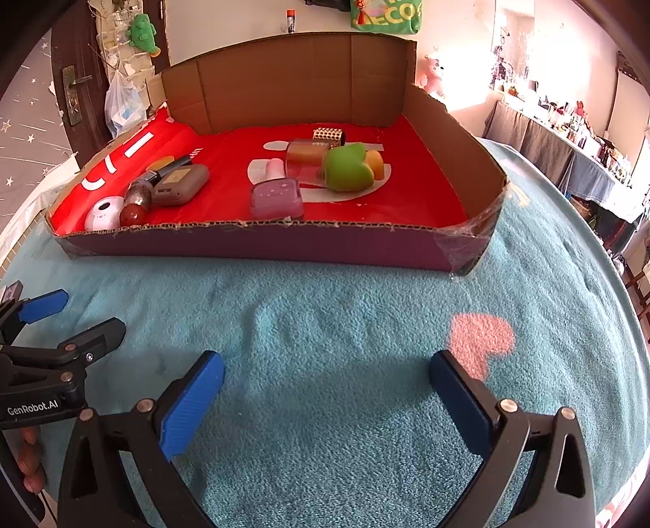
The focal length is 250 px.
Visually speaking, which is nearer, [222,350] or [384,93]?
[222,350]

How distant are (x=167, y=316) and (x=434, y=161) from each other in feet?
0.732

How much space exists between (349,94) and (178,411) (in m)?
0.355

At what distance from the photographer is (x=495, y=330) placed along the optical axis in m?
0.117

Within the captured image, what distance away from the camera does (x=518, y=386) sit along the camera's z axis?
9.5 cm

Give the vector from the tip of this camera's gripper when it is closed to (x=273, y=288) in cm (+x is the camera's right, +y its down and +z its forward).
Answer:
(-3.0, -3.3, 0.7)

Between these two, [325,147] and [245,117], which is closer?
[325,147]

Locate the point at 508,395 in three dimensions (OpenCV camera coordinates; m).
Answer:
(0.094, 0.058, 0.093)

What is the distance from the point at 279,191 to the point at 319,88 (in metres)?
0.216

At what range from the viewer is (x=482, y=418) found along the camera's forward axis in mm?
59

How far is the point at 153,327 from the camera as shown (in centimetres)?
12.0

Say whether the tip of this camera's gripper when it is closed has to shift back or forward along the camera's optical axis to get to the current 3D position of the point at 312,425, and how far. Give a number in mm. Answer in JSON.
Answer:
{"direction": "back", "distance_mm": 36}

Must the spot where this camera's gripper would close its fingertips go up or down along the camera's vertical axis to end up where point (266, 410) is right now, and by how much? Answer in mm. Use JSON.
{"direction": "down", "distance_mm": 20}

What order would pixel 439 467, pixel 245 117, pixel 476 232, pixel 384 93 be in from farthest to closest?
pixel 245 117
pixel 384 93
pixel 476 232
pixel 439 467

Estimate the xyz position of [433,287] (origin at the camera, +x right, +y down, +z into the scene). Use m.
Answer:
(0.063, 0.003, 0.136)

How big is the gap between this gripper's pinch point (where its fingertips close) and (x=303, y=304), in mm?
28

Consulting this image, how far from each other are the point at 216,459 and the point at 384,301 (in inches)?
4.55

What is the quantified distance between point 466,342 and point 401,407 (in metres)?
0.051

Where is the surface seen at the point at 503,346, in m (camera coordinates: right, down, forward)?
(0.099, 0.036, 0.110)

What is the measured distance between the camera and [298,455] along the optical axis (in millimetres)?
85

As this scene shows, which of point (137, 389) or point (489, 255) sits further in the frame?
point (489, 255)

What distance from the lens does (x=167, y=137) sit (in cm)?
25.9

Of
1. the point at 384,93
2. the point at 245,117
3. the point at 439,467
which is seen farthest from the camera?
the point at 245,117

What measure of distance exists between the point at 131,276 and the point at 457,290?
222mm

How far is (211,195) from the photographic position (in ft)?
0.622

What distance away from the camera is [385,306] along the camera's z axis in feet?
0.425

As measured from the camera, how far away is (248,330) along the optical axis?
4.78 inches
